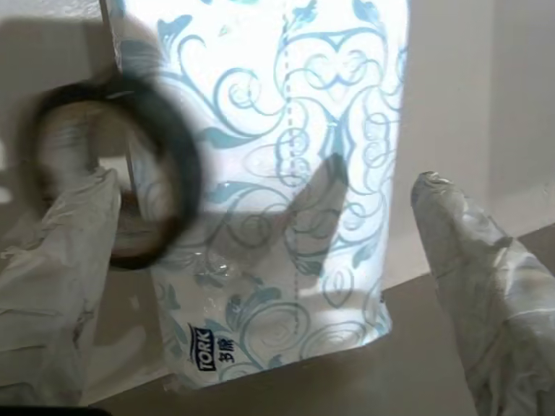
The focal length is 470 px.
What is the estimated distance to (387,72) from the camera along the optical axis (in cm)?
16.3

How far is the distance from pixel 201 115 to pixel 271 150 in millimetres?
26

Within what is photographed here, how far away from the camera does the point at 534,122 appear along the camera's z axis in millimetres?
250

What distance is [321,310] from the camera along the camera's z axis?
7.15 inches

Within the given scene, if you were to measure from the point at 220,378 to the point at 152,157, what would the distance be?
0.305 feet

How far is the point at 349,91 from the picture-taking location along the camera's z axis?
0.521ft

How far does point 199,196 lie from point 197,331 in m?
0.055

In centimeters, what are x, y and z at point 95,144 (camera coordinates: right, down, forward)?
(-6.0, -2.1, 14.7)

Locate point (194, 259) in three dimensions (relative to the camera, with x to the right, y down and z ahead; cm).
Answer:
(-2.9, 1.8, 15.8)

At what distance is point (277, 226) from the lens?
0.529 ft

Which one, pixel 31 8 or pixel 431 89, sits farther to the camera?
pixel 431 89

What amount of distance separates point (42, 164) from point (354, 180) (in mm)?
107

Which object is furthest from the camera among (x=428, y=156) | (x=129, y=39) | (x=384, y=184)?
(x=428, y=156)

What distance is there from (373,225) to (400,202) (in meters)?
0.059

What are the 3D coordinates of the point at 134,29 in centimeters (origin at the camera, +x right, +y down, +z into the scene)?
(-4.1, -5.2, 13.2)

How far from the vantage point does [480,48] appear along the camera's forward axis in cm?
22.0

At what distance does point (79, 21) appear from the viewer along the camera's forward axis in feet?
0.483

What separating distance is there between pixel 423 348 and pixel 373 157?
10.6cm

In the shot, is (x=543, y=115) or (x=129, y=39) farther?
(x=543, y=115)

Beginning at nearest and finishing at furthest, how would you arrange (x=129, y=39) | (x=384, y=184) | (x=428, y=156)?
(x=129, y=39) → (x=384, y=184) → (x=428, y=156)

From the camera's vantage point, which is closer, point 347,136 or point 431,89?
point 347,136

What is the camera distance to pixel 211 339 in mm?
171

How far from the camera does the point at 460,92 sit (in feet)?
0.736
